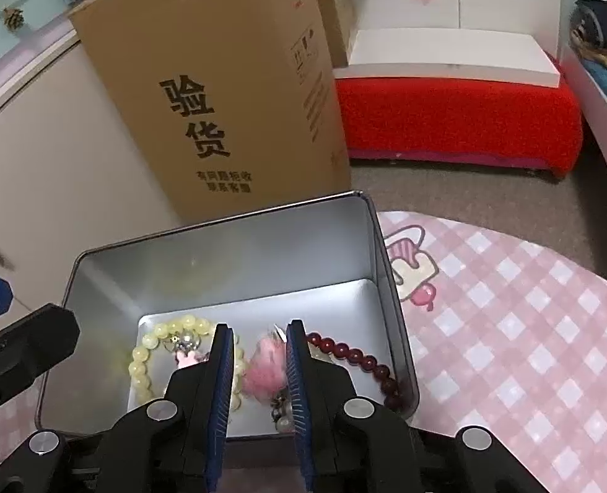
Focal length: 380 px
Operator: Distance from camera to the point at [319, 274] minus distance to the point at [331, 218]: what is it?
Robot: 3.4 centimeters
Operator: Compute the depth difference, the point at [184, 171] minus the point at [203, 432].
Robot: 86.9 centimeters
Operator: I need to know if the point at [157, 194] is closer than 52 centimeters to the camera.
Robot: No
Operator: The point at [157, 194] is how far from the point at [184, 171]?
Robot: 13.9 centimeters
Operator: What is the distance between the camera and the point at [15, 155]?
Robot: 57.5 centimeters
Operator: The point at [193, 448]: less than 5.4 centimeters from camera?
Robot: No
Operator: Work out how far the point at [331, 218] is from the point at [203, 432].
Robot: 11.1 centimeters
